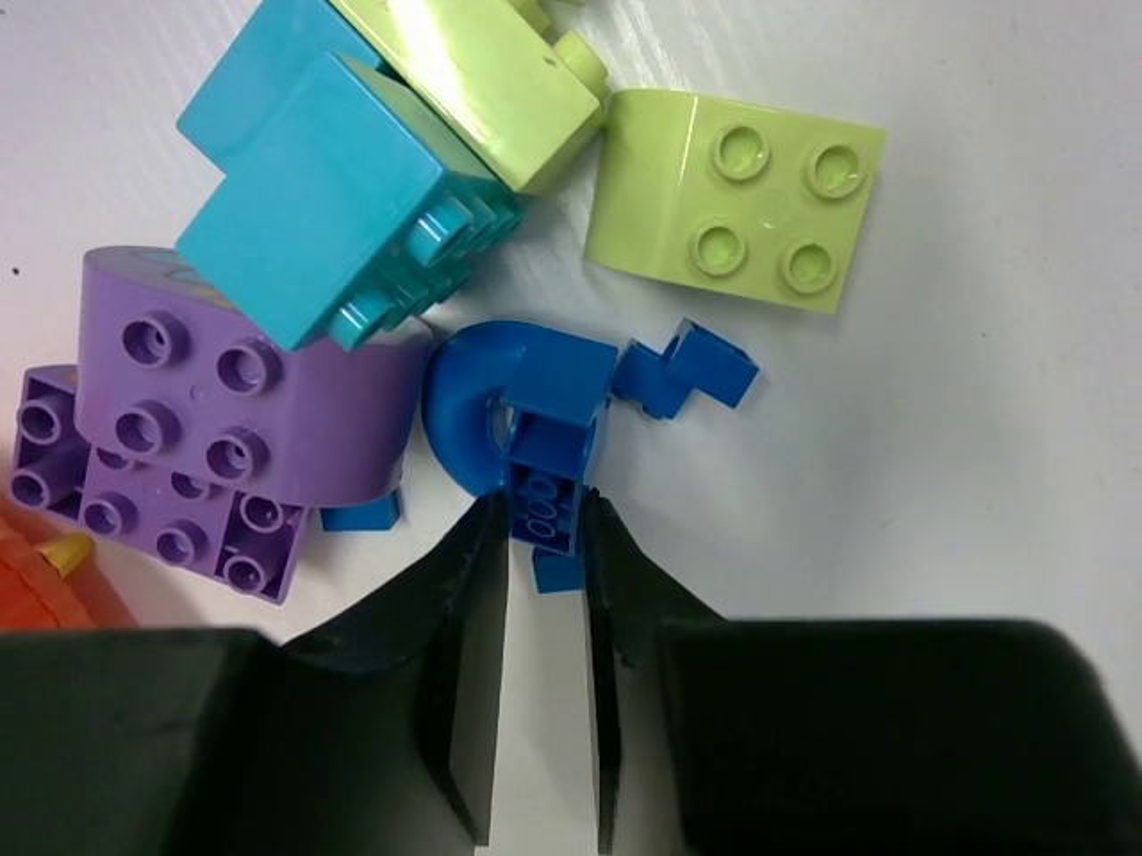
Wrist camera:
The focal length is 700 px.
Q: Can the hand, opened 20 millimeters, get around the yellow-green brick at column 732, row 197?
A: No
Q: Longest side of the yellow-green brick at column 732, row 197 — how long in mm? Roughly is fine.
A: Estimated 48 millimeters.
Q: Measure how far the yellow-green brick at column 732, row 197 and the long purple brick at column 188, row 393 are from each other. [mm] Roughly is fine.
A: 99 millimeters
